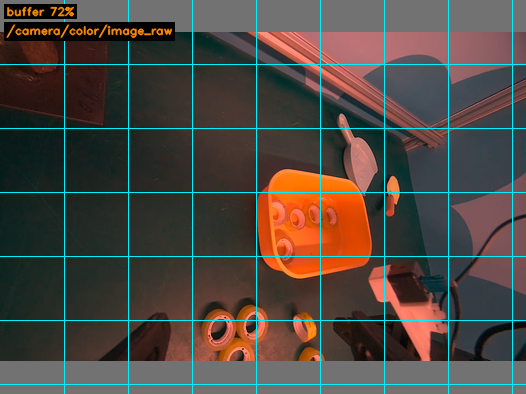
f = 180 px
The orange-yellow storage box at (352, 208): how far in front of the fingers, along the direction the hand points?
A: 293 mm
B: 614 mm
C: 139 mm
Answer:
A: 293 mm
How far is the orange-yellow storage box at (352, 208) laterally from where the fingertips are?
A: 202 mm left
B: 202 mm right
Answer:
B: 202 mm right
